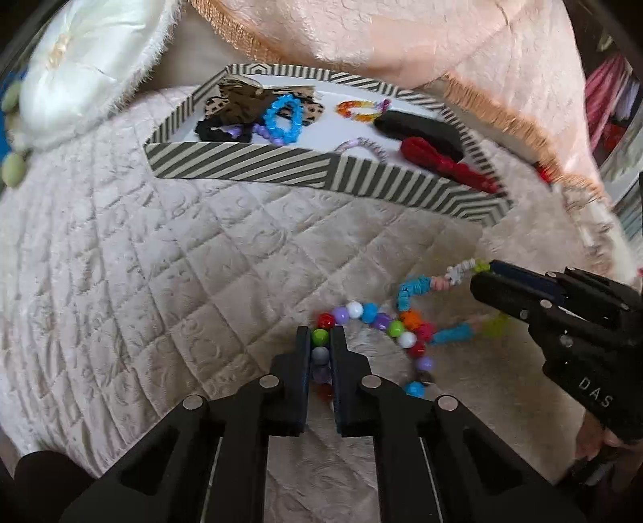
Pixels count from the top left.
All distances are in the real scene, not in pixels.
How long would a straight line from the spot at pixel column 431, row 421 to the spot at pixel column 185, row 328 be?
Around 0.123 m.
Quick one: depth of the spot at pixel column 372, row 401?
Around 0.072 m.
Is the spot at pixel column 185, row 328 nearer than 0.047 m to the camera or not? Write 1 for yes and 0 for no.
0
